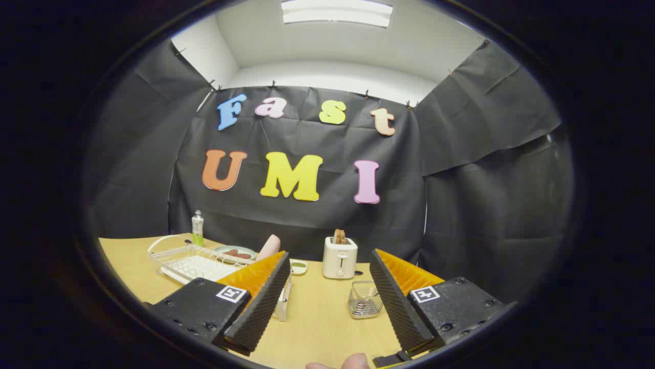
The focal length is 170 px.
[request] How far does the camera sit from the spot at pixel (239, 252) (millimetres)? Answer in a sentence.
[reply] The spot at pixel (239, 252) is at a depth of 655 millimetres.
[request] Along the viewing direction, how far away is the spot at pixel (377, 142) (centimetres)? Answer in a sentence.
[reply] From where the picture was taken, the spot at pixel (377, 142) is about 108.2 centimetres away.
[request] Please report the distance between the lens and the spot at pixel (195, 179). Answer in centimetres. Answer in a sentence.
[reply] The spot at pixel (195, 179) sits 80.1 centimetres from the camera.
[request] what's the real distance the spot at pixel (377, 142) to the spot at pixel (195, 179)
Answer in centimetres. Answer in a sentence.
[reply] From the spot at pixel (377, 142) to the spot at pixel (195, 179) it is 128.9 centimetres.
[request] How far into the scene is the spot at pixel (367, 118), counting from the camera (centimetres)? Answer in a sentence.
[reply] The spot at pixel (367, 118) lies at roughly 112.9 centimetres from the camera.
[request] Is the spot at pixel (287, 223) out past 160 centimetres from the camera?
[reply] No
